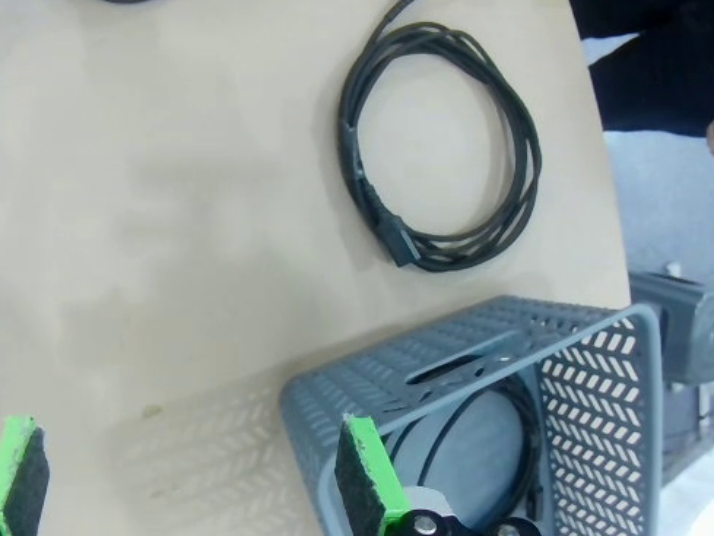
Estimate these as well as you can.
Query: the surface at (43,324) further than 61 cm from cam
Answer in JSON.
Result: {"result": false}
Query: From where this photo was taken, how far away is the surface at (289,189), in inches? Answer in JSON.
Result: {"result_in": 12.9}
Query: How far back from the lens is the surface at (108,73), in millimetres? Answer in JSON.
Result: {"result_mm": 282}
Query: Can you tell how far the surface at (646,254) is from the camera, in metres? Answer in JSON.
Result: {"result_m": 1.629}
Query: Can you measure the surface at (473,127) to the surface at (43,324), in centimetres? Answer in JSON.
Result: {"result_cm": 31.8}
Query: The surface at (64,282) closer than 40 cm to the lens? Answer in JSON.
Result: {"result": true}
